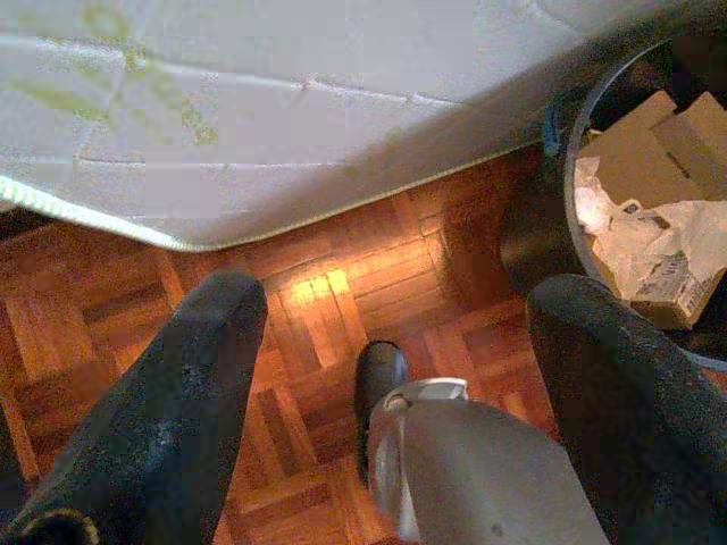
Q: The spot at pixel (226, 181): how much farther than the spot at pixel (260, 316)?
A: Around 26.9 centimetres
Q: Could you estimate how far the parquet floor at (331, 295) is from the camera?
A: Around 63.6 centimetres
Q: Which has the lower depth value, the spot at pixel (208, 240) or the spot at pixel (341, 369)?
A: The spot at pixel (208, 240)
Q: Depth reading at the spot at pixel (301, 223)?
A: Around 61.6 centimetres
